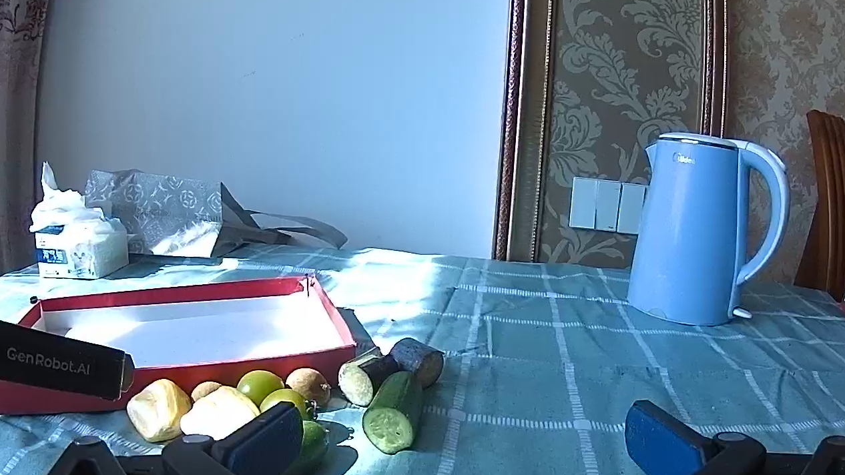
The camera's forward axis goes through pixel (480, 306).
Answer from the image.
Input: From the gripper camera's point of view, where exactly is the blue kettle? Please answer with x, y, z in mm using the axes x right, y down, z forward.
Output: (274, -19, 567)
Input: where is the cucumber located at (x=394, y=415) relative to the camera? answer as x, y, z in mm, using x right, y down, z forward.
Output: (-43, 78, 296)
